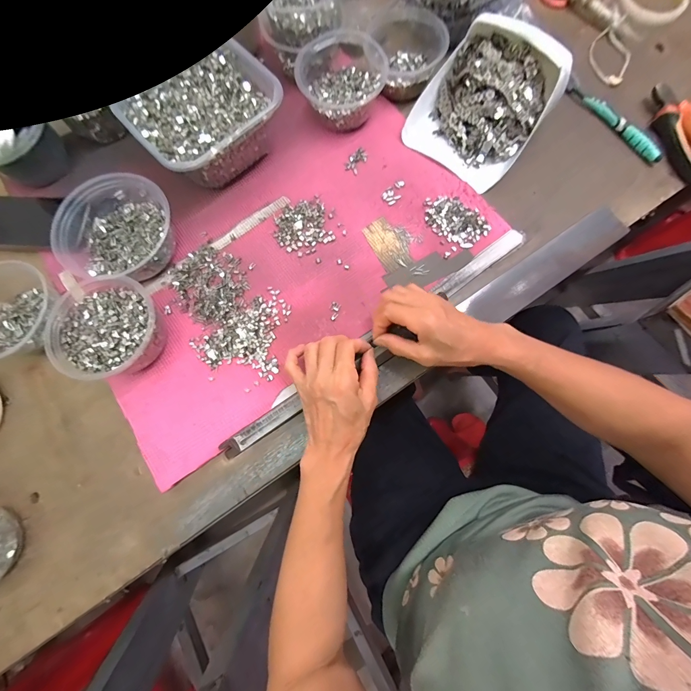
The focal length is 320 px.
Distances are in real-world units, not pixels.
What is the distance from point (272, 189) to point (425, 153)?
0.219m

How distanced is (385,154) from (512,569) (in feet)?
1.617

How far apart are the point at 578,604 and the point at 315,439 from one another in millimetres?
228

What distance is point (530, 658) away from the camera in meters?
0.192

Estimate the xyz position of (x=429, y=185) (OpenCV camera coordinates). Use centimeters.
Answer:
(11.4, -21.5, 42.8)

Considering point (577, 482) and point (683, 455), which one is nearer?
point (683, 455)

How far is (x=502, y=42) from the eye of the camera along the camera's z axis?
1.364ft

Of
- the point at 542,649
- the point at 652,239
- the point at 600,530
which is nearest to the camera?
the point at 542,649

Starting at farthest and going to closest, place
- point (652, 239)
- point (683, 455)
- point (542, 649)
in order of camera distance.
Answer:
point (652, 239) → point (683, 455) → point (542, 649)

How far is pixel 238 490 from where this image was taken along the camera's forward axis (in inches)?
14.16

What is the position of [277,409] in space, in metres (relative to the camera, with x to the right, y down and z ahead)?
(-0.077, 0.072, 0.359)

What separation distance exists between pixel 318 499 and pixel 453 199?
1.297 ft

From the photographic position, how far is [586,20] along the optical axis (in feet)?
1.633

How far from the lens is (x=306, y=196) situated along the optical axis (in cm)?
43.3

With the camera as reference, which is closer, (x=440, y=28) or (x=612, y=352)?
(x=440, y=28)

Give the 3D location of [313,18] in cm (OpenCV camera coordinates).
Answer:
(-4.1, -41.9, 40.7)

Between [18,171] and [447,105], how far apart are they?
581 millimetres

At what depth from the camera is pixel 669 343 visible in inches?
18.40

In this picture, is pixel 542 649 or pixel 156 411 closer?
pixel 542 649

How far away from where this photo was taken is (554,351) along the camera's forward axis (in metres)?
0.330

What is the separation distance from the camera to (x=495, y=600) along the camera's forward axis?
0.233m

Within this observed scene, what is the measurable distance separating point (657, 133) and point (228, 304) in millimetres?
623

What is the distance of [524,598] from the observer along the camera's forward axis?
0.752ft
